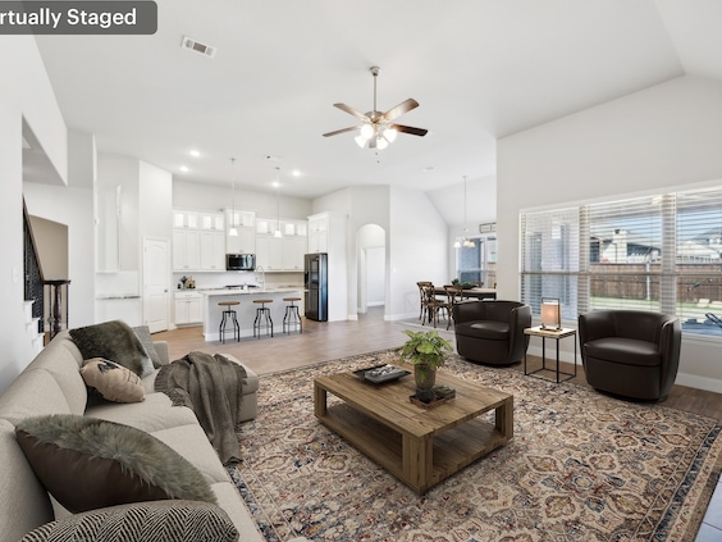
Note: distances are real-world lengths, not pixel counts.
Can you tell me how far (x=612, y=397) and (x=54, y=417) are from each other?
13.5ft

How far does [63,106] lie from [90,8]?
2.13 metres

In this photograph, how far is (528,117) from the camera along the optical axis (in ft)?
15.1

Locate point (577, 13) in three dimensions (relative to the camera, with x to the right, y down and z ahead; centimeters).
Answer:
(171, -203, 274)

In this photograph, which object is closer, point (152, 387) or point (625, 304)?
point (152, 387)

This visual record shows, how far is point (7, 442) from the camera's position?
1.01 m

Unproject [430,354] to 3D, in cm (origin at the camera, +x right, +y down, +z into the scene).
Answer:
(47, 55, 234)

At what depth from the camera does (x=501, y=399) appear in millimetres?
2412

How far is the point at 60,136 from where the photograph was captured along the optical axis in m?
4.59

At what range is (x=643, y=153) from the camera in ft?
12.9

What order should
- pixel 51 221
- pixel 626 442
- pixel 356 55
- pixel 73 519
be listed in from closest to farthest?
pixel 73 519 < pixel 626 442 < pixel 356 55 < pixel 51 221

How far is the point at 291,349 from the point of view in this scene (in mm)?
5525

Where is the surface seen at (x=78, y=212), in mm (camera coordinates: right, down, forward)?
(-4097, -857, 5172)

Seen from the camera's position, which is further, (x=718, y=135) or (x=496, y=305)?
(x=496, y=305)

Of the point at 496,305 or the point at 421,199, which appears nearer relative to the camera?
the point at 496,305

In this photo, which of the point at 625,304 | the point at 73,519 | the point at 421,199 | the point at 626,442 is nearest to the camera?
the point at 73,519

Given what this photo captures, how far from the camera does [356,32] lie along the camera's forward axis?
302 centimetres

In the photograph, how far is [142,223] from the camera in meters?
6.77

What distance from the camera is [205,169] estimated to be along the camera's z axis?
7.26 m

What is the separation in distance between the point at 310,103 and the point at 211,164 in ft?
11.3

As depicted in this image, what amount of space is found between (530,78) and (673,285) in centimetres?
274

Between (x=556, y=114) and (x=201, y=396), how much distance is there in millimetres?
5092

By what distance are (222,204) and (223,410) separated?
23.2 feet
